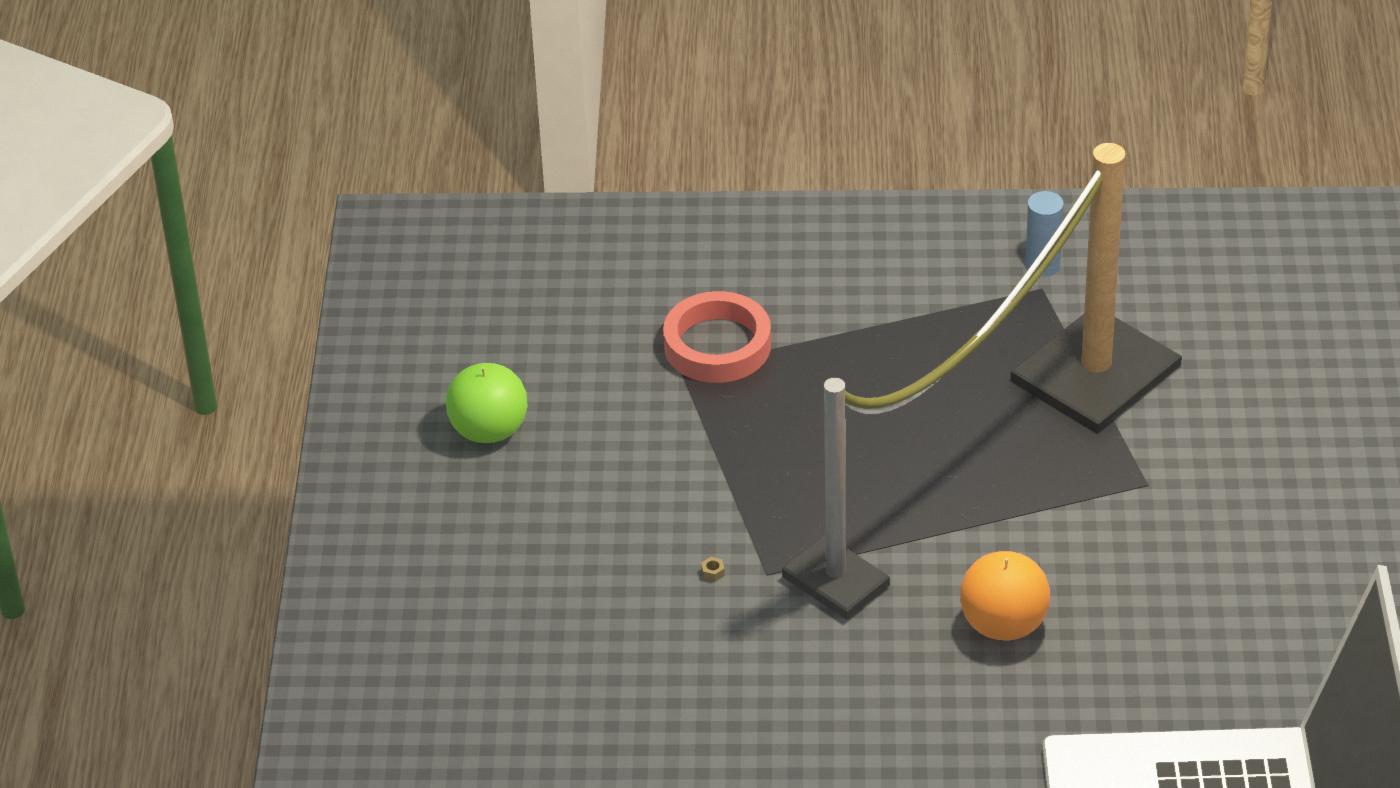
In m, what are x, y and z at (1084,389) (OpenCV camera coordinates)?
(0.361, -0.004, 3.487)

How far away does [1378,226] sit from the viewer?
12.020ft

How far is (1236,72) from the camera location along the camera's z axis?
16.065ft

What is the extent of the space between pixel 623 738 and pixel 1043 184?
170.9 cm

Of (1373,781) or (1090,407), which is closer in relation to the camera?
(1373,781)

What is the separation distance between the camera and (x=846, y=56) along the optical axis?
494.5 cm

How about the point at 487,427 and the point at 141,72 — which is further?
the point at 141,72

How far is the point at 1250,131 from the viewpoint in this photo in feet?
15.779

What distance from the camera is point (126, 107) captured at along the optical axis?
418.8cm

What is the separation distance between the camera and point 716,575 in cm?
334.1

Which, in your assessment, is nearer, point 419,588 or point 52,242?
point 419,588

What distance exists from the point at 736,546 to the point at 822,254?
40.4 centimetres

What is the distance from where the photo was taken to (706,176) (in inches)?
188.10

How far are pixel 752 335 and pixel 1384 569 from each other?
0.764m

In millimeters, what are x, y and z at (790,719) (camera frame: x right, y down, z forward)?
(79, 283, 3225)

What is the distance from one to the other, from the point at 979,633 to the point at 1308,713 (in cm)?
30.3

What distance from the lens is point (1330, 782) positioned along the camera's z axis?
3.090 m
